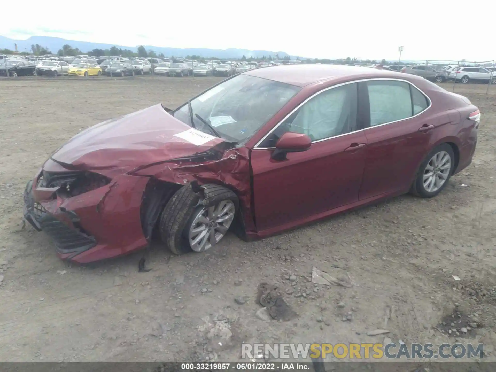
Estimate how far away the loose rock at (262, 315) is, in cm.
289.6
